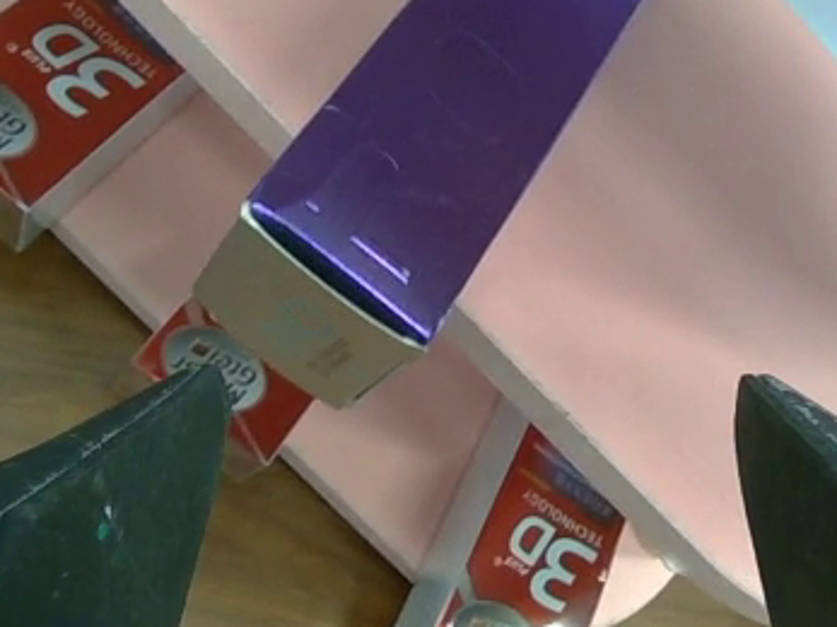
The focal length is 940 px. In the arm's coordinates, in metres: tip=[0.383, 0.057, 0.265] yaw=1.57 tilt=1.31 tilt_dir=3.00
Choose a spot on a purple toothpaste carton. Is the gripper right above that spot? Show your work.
Purple toothpaste carton: pixel (346, 264)
Going straight down, the gripper lands at: (176, 552)
Gap right in the image ≈ -0.019 m, ignoring height (the point only appears right of the landing spot because of the viewpoint)
Gap up in the image ≈ 0.023 m
Image right, in the arm's axes = (cos(yaw), sin(yaw)) = (cos(1.57), sin(1.57)) = (0.001, 1.000)
Image up, in the arm's axes = (-sin(yaw), cos(yaw)) = (-1.000, 0.001)
Move = gap right * image right + gap up * image up = -0.019 * (0.001, 1.000) + 0.023 * (-1.000, 0.001) = (-0.023, -0.019) m
Target = tip + move = (0.383, 0.057) + (-0.023, -0.019) = (0.360, 0.038) m
Distance to move = sqrt((-0.023)^2 + (-0.019)^2) = 0.030 m
Lined up (within 0.02 m)? 0.030 >= 0.02, so no
